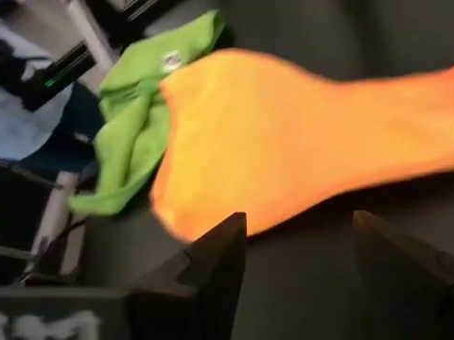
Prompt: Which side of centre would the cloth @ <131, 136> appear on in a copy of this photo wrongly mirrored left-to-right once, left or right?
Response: Right.

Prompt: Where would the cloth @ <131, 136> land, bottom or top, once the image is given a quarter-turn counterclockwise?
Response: Bottom.

